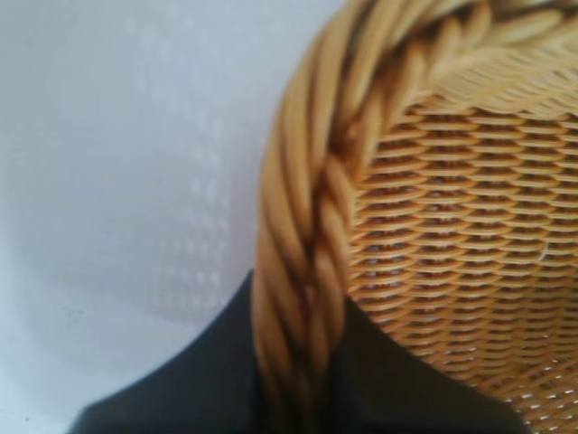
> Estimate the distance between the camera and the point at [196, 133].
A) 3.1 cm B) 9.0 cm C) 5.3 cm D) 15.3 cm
D
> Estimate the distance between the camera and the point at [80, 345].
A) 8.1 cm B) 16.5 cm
B
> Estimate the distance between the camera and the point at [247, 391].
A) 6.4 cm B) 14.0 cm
A
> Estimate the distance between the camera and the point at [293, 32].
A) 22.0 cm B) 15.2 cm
B
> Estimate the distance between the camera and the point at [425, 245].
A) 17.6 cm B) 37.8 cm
A
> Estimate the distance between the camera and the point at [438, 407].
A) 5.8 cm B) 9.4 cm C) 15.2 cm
A
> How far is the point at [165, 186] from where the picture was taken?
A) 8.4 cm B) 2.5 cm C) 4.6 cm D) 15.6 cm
D
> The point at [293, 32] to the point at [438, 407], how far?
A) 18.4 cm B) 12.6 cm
B
